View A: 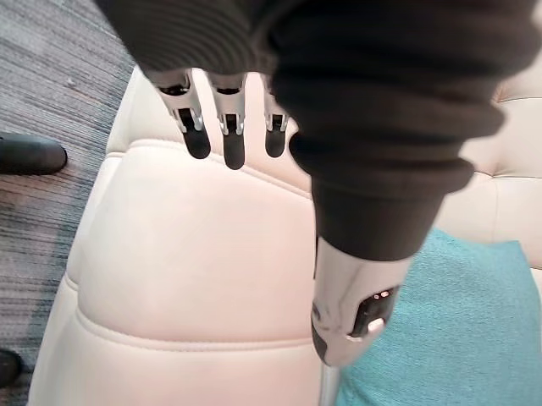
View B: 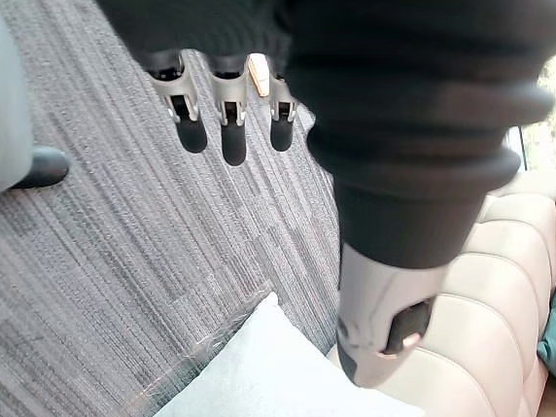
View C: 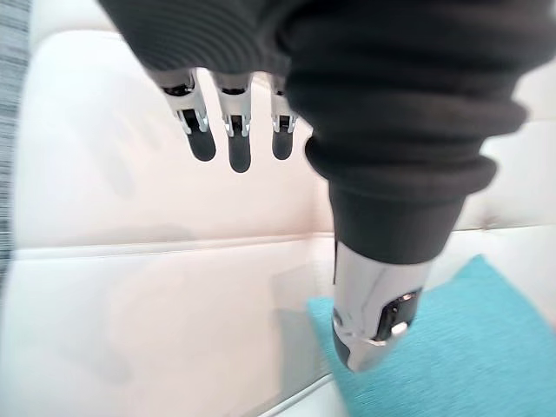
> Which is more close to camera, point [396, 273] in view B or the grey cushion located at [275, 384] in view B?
Point [396, 273] in view B.
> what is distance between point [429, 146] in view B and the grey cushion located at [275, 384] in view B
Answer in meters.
0.578 m.
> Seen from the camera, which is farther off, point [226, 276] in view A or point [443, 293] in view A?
Point [443, 293] in view A.
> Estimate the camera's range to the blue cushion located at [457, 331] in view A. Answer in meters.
0.309 m.
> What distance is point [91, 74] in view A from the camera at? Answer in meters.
0.529 m.
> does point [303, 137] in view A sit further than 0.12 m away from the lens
Nope.
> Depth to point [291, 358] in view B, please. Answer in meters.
0.567 m.
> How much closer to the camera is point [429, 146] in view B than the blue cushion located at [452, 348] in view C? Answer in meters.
0.244 m.
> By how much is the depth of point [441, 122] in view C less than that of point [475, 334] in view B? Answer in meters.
0.596 m.
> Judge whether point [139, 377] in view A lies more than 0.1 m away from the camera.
Yep.
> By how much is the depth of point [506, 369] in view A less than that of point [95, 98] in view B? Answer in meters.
0.202 m.
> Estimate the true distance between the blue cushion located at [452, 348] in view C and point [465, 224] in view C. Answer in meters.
0.303 m.
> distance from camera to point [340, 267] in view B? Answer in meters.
0.083 m.
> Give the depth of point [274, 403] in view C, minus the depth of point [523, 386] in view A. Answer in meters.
-0.056 m.
